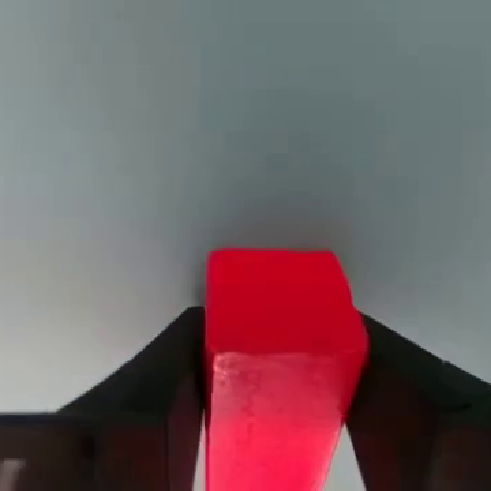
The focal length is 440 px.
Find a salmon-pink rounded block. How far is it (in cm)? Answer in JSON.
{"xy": [284, 336], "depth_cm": 7.9}
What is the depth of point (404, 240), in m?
0.093
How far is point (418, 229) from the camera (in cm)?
9.1
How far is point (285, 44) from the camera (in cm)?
7.0
